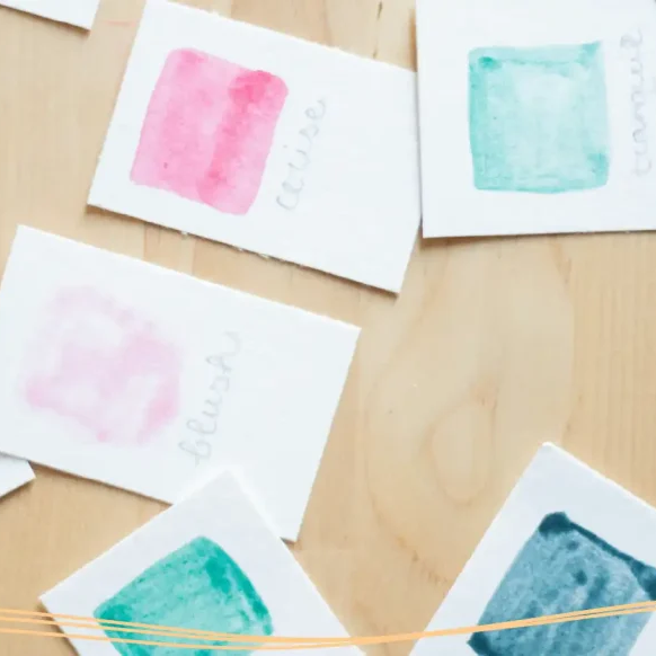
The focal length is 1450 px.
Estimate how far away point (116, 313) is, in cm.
34.7
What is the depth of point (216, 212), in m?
0.346
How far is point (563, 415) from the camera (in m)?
0.351
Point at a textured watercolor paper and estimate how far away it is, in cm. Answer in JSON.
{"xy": [153, 375], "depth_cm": 34.7}
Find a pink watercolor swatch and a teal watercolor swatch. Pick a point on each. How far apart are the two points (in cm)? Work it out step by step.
Pink watercolor swatch: at (209, 131), depth: about 34.5 cm
Teal watercolor swatch: at (539, 118), depth: about 34.4 cm
Difference in the image plane: about 7.8 cm
Depth difference = 34.5 - 34.4 = 0.1 cm
Straight-line distance = sqrt(difference in the image plane^2 + depth difference^2) = sqrt(7.8^2 + 0.1^2) = 7.8 cm
